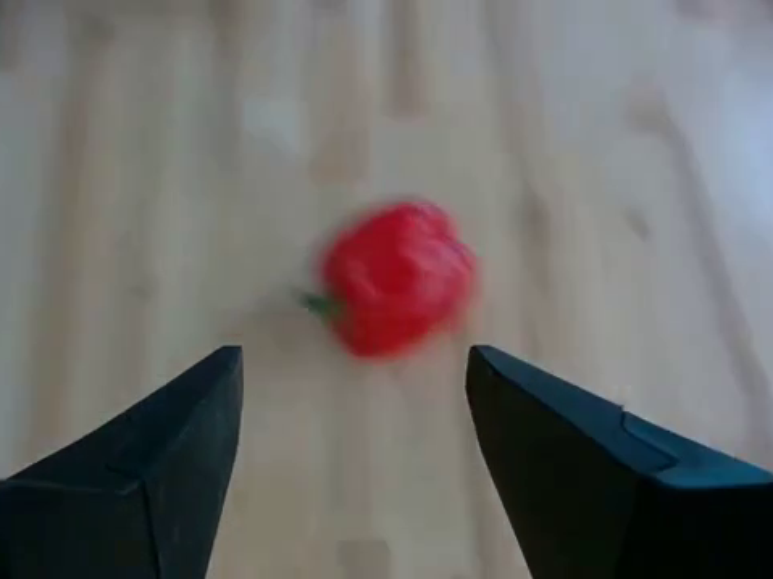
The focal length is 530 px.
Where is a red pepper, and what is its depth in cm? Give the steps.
Pixel: (397, 265)
Endpoints: (327, 320), (455, 238)
Size in pixels = √((455 − 327)² + (320 − 238)²) = 152 px
Actual size ≈ 7.8 cm
Depth = focal length × actual size ÷ size in pixels = 530 × 7.8 ÷ 152 = 27.2 cm
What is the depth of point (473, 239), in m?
0.335
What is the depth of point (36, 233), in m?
0.337
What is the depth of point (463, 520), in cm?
28.3
